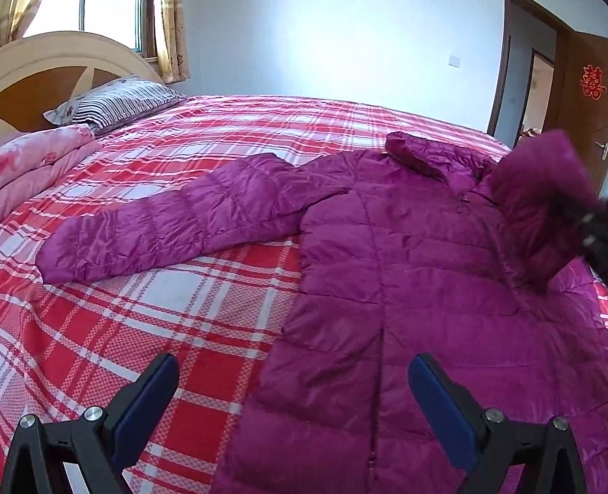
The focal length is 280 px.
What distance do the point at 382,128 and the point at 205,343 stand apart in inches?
29.59

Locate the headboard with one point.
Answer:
(11, 69)

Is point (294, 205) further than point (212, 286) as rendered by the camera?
Yes

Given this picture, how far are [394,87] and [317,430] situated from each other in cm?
233.9

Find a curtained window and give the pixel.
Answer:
[110,6]

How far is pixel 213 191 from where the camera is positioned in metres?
0.31

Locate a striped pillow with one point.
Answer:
(115, 100)

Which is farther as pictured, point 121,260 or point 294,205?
point 294,205

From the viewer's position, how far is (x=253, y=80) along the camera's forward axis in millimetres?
1939

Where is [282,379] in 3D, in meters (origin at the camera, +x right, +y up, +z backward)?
(-0.012, -0.078, -0.149)

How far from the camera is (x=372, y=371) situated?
15.4 centimetres

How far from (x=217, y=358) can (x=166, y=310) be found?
0.198ft

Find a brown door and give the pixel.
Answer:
(591, 109)

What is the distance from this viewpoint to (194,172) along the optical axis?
1.307 feet

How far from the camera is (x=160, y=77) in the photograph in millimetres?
1313

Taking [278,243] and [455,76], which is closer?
[278,243]

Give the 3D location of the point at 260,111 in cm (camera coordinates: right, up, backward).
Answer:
(-13.7, 45.0, -83.0)

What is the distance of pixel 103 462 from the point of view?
3.7 centimetres

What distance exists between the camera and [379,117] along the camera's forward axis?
3.018ft

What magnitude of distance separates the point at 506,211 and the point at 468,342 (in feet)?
0.84

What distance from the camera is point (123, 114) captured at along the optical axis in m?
0.78
